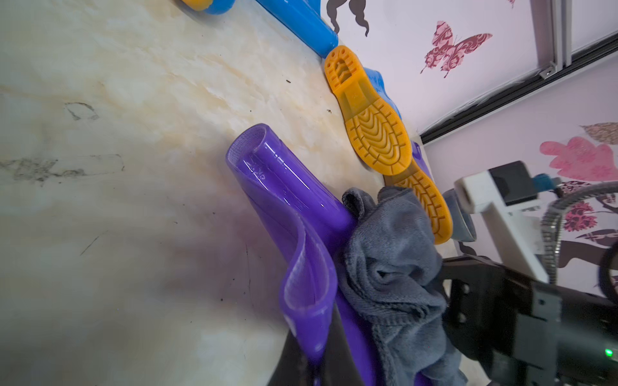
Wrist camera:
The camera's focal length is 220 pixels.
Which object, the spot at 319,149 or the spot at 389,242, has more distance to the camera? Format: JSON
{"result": "spot at 319,149"}
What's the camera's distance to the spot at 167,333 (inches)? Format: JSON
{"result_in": 4.9}
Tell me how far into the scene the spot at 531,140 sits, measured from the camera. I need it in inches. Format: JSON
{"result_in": 26.2}
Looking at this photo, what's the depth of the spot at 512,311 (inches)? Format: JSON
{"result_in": 5.5}
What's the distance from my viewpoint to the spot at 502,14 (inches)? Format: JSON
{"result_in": 22.9}
